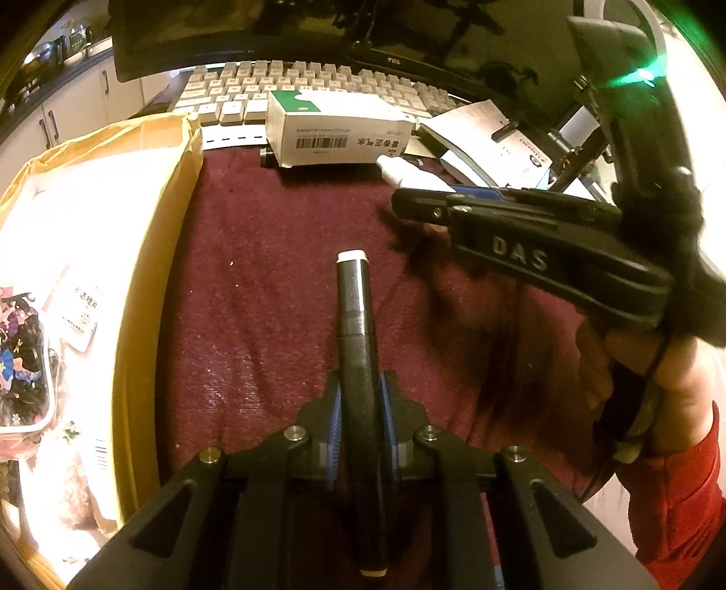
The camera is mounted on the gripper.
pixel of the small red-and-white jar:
no small red-and-white jar visible
